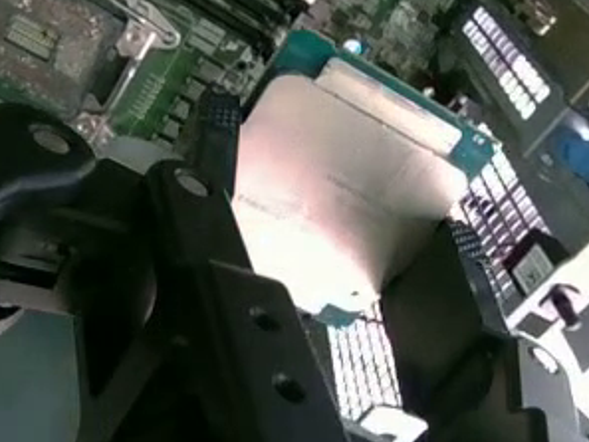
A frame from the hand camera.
how far the point at (562, 115) from the cpu at (355, 183)
Answer in millimeters.
Answer: I'd say 114 mm.
does the camera sit more than 300 mm from the cpu at (355, 183)
Reply YES or NO.
Answer: NO.
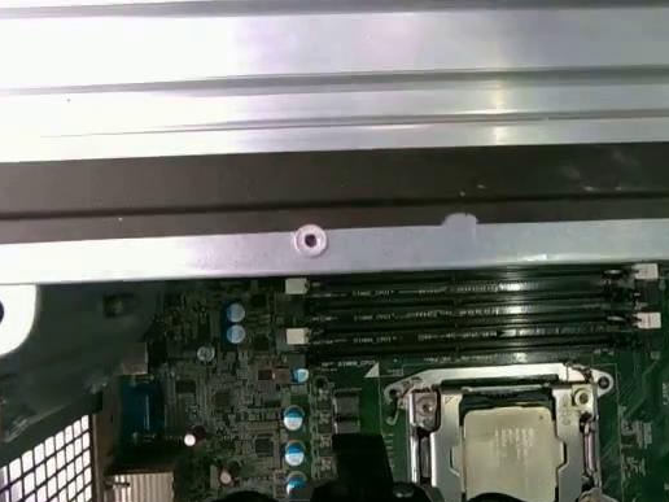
how far the case wall at (305, 94) from the point at (414, 420)
Answer in millimeters.
Answer: I'd say 163 mm.
does the camera sit more than 200 mm from the point at (637, 134)
Reply YES or NO.
Answer: YES.
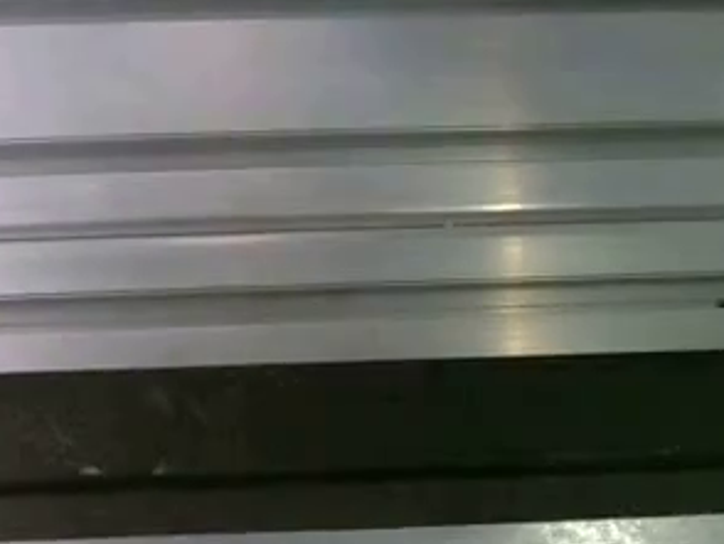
how far the point at (582, 1) from the point at (533, 1)
Answer in millimeters.
Answer: I'd say 13 mm.
does the camera sit more than 500 mm from the point at (535, 151)
Reply YES or NO.
Answer: NO.
